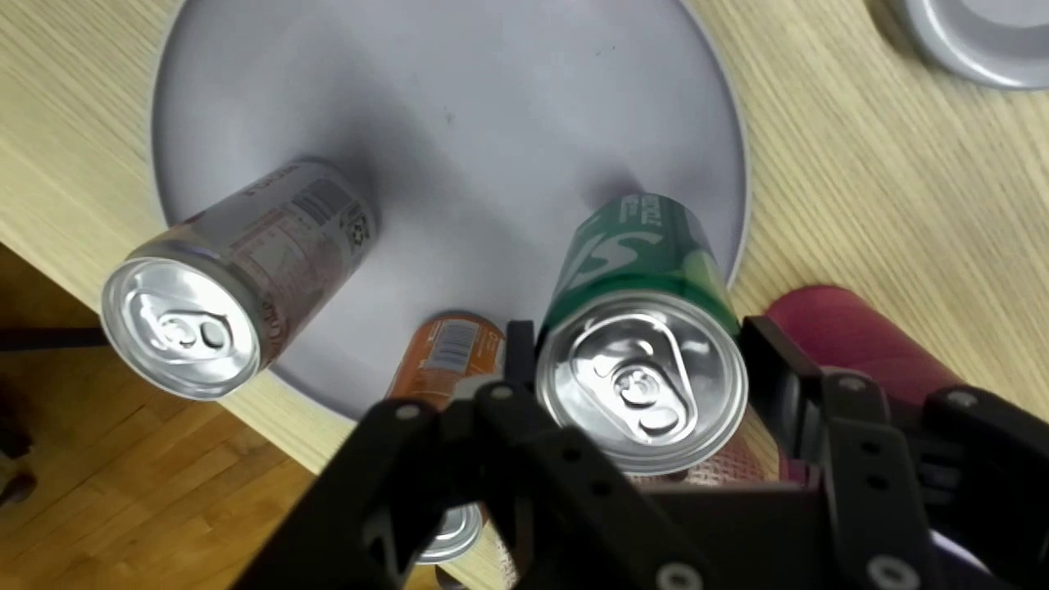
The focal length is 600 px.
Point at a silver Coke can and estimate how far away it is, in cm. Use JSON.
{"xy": [270, 255], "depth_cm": 20.3}
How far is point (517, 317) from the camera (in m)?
0.300
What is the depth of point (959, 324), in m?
0.287
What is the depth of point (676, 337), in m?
0.149
